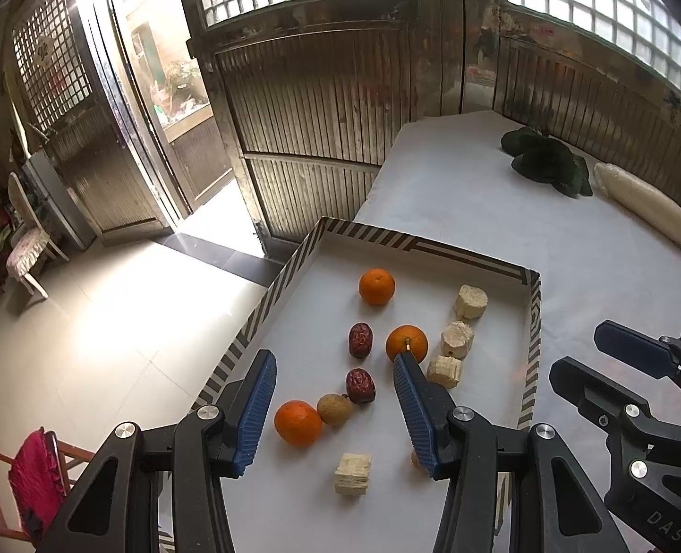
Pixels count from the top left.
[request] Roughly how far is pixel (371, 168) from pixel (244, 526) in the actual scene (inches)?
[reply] 34.1
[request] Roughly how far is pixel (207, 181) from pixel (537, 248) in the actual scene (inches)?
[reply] 80.2
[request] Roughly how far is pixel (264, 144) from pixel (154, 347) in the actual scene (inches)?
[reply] 40.2
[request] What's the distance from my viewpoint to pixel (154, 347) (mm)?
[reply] 1138
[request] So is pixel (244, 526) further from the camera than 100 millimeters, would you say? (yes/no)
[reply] Yes
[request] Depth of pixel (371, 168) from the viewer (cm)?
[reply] 82.9
